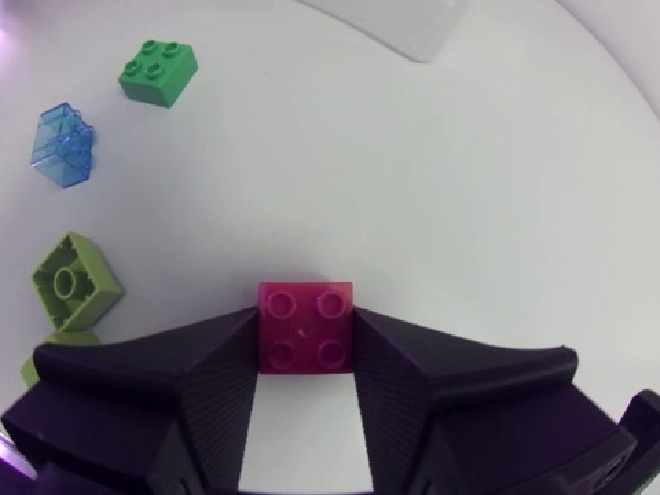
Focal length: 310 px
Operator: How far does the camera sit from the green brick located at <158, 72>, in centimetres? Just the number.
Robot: 11.8
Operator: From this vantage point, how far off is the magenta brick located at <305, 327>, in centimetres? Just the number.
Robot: 10.0
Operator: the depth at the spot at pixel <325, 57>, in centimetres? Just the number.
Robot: 15.6
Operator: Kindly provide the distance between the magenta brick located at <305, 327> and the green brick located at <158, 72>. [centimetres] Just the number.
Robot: 13.5
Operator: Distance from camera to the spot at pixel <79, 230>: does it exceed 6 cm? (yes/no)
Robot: yes
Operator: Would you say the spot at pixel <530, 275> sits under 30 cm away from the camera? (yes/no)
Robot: yes
